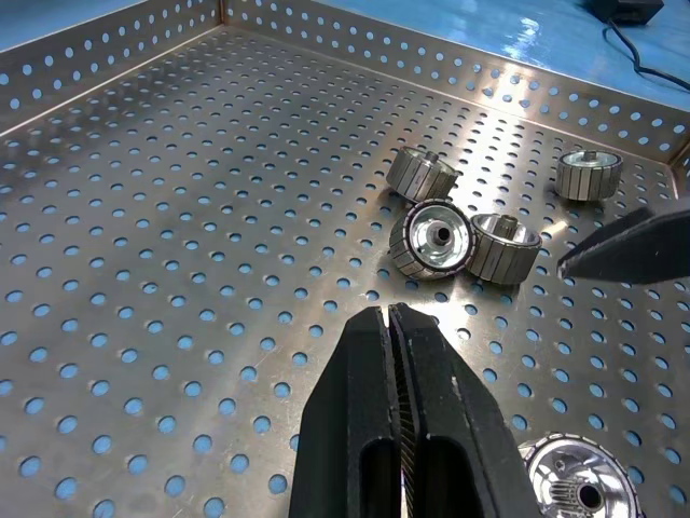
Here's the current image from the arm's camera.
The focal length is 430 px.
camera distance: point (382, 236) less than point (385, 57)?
Yep

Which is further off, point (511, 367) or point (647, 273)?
point (511, 367)

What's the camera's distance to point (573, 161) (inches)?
10.7

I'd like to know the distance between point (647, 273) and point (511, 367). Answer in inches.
2.9

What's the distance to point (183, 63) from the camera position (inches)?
13.4

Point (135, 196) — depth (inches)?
9.2

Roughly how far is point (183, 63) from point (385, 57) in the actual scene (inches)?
6.7

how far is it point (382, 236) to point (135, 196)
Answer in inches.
5.5

